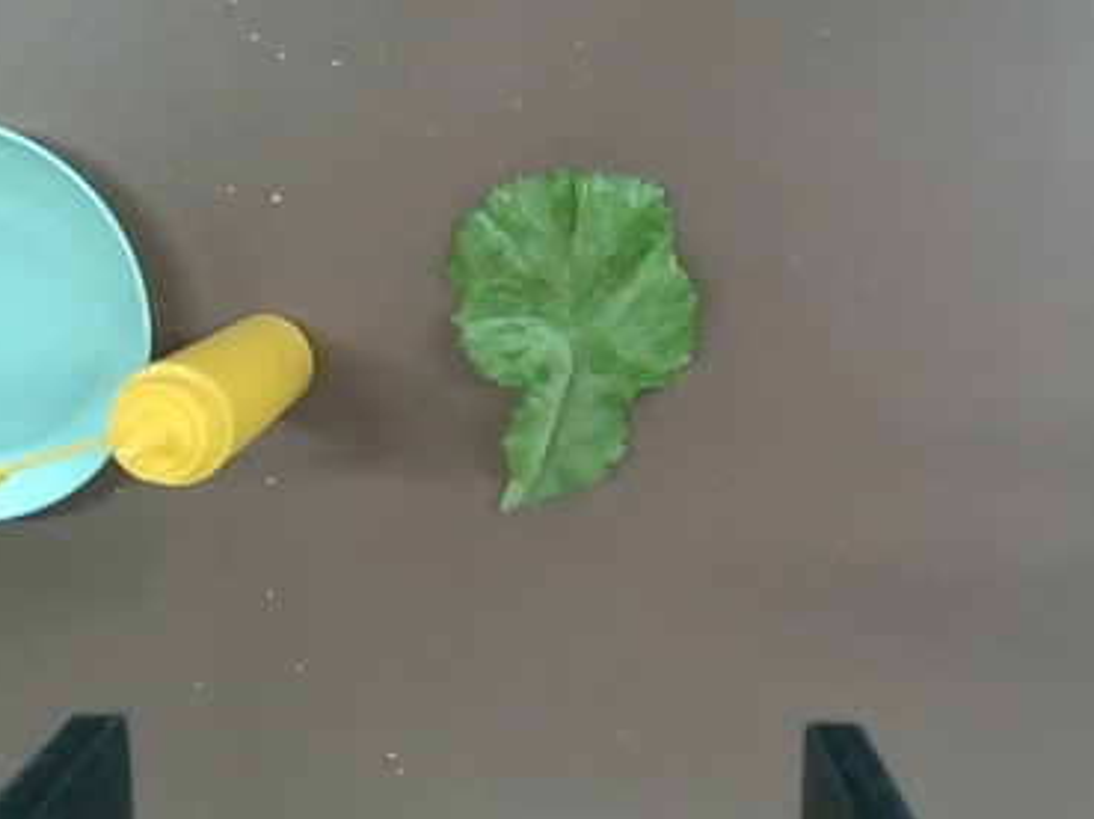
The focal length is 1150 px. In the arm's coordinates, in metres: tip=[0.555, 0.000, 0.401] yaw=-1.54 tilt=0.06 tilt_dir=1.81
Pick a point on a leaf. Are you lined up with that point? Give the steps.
Leaf: at (570, 321)
Spot straight below the gripper: (570, 351)
Error right in the image ~ 0.000 m
Error up in the image ~ 0.014 m
Image right, in the arm's axes = (cos(yaw), sin(yaw)) = (cos(-1.54), sin(-1.54)) = (0.031, -1.000)
Image up, in the arm's axes = (-sin(yaw), cos(yaw)) = (1.000, 0.031)
Move = error right * image right + error up * image up = 0.000 * (0.031, -1.000) + 0.014 * (1.000, 0.031) = (0.014, 0.000) m
Target = tip + move = (0.555, 0.000) + (0.014, 0.000) = (0.569, 0.000) m
Distance to move = sqrt(0.014**2 + 0.000**2) = 0.014 m
Lined up (within 0.02 m)? 0.014 < 0.02, so yes
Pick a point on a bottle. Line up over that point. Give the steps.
Bottle: at (209, 402)
Spot straight below the gripper: (570, 351)
Error right in the image ~ -0.131 m
Error up in the image ~ 0.001 m
Image right, in the arm's axes = (cos(yaw), sin(yaw)) = (cos(-1.54), sin(-1.54)) = (0.031, -1.000)
Image up, in the arm's axes = (-sin(yaw), cos(yaw)) = (1.000, 0.031)
Move = error right * image right + error up * image up = -0.131 * (0.031, -1.000) + 0.001 * (1.000, 0.031) = (-0.003, 0.131) m
Target = tip + move = (0.555, 0.000) + (-0.003, 0.131) = (0.552, 0.131) m
Distance to move = sqrt((-0.003)**2 + 0.131**2) = 0.131 m
Already lined up (within 0.02 m)? 0.131 >= 0.02, so no
